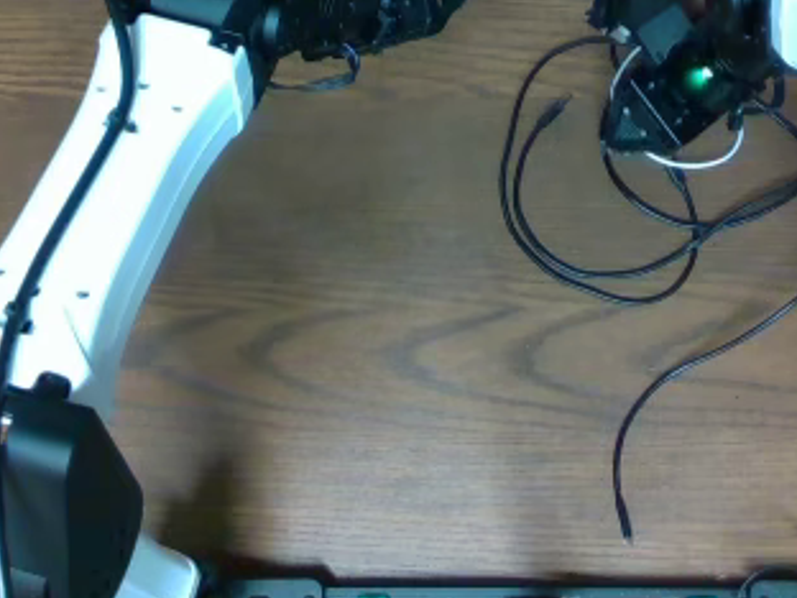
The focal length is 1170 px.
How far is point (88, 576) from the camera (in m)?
0.46
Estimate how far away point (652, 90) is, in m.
0.83
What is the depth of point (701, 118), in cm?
84.1
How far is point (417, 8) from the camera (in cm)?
67.3
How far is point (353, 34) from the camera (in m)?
0.68
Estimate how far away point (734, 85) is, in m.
0.80
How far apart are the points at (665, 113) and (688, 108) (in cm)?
1.9
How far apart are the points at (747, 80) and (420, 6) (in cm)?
25.2
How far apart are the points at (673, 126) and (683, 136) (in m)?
0.01
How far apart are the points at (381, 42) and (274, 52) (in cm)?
15.5
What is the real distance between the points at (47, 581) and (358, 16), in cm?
34.6
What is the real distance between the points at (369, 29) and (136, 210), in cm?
24.7
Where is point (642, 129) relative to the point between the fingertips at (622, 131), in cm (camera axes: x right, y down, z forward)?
1.7, -0.2, 0.2
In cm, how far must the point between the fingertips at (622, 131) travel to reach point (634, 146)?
3.8
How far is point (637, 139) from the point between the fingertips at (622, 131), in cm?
4.2
